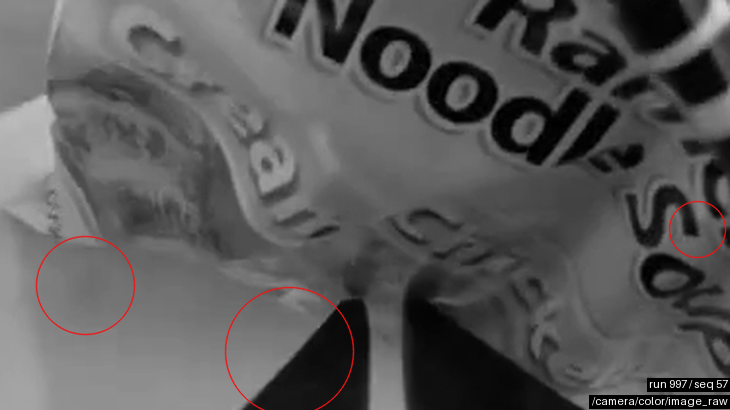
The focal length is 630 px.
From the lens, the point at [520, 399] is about 71 mm away.
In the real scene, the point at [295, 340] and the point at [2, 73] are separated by 87 mm, point to point.
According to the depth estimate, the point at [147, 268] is 139 mm from the camera.
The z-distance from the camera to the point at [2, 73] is 127 mm.
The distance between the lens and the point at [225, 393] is 147 mm.
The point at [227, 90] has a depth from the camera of 73 mm.
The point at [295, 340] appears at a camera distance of 152 mm.
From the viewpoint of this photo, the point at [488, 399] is 71 mm away.
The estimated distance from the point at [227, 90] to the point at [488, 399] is 46 mm.
